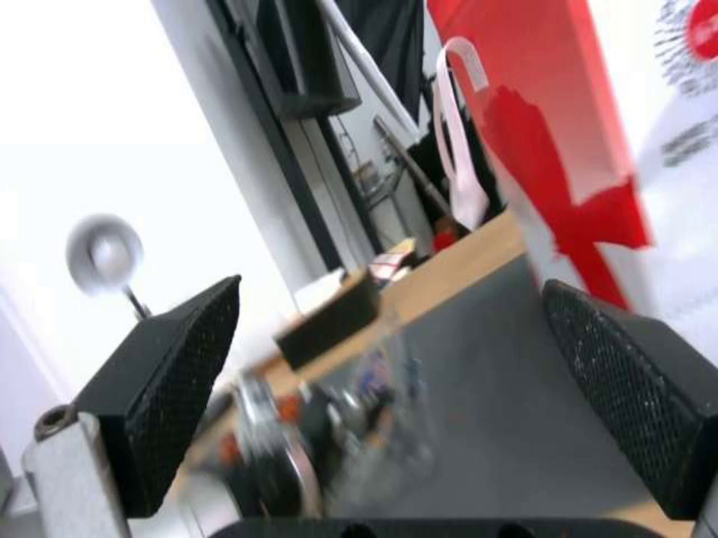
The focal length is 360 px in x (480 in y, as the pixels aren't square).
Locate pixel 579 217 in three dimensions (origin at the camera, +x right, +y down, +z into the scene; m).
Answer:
(0.131, -0.027, 0.219)

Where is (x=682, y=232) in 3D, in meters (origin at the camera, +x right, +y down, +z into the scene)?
(0.148, -0.016, 0.167)

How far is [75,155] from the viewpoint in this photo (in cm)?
94.0

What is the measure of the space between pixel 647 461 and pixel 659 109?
134 millimetres

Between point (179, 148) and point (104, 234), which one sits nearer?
point (104, 234)

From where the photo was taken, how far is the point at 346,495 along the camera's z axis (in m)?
0.414

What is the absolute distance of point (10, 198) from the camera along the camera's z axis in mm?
1003

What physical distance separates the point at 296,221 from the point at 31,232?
0.746 m

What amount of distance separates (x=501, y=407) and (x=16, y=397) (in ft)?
4.543

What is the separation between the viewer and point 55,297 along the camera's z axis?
1076 mm

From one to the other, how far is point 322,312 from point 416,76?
2.904 ft

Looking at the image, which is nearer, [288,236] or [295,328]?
[295,328]

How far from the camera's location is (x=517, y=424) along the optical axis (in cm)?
34.5

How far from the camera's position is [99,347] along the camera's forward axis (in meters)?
1.102

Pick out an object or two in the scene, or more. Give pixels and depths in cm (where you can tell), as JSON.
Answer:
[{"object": "bag", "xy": [569, 127], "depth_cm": 19.0}, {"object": "container", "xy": [390, 381]}]

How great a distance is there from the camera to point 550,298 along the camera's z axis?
116mm

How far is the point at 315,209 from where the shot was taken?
103.1 cm

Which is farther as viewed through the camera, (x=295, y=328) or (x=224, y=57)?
(x=224, y=57)
